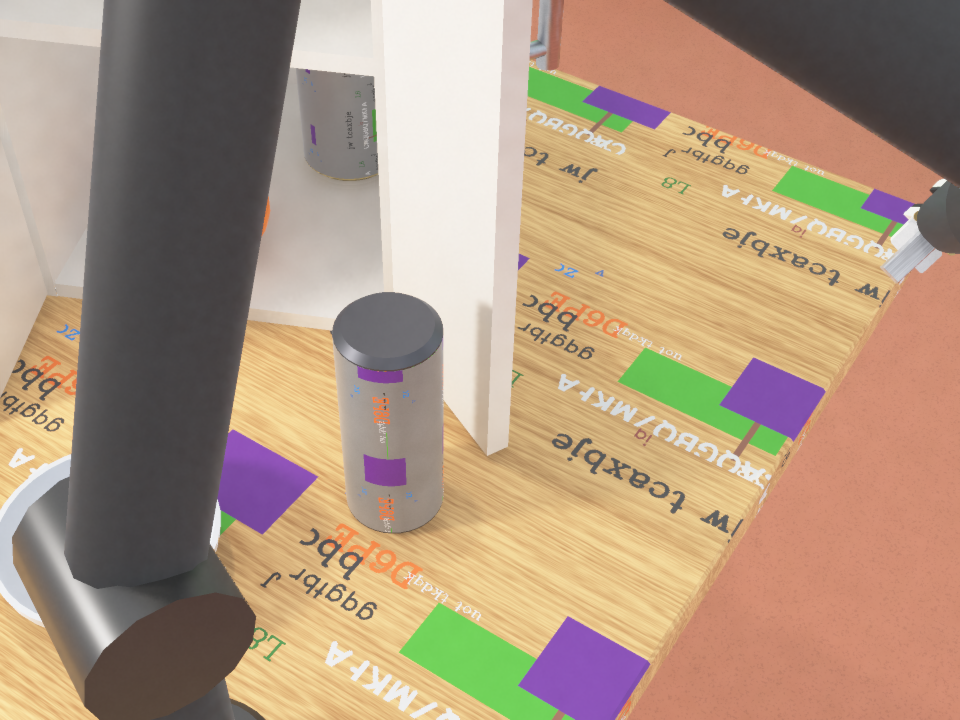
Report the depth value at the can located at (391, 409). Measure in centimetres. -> Roughly 61 cm.
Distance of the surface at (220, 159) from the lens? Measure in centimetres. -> It's about 32 cm away.
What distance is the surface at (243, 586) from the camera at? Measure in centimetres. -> Roughly 66 cm from the viewpoint.
